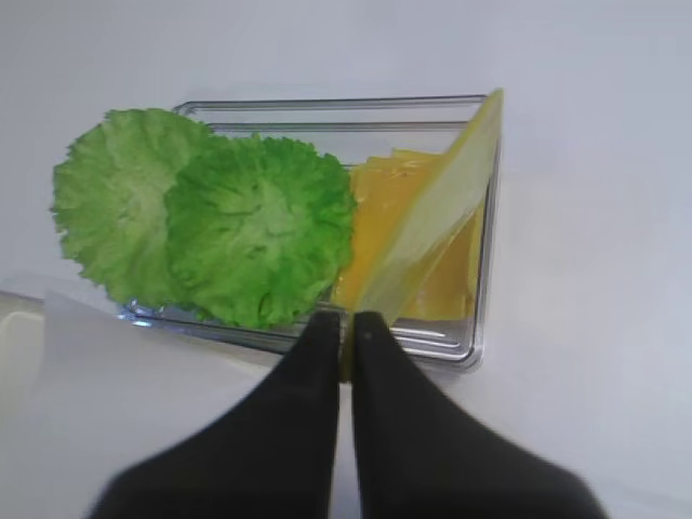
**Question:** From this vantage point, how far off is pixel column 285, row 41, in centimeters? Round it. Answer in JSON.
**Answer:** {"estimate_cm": 40}

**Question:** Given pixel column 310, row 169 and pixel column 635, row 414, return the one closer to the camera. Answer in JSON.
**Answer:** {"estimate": "pixel column 635, row 414"}

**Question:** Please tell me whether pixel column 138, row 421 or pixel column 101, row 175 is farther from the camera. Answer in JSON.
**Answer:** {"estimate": "pixel column 138, row 421"}

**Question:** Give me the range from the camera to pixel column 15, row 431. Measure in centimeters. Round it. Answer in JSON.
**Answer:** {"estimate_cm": 36}

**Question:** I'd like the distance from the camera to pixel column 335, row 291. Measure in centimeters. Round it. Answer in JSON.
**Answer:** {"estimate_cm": 29}

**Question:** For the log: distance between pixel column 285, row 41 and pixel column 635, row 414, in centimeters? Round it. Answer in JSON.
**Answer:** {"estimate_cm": 33}

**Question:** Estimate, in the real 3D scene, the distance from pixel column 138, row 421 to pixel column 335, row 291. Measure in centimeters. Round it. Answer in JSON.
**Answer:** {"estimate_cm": 16}

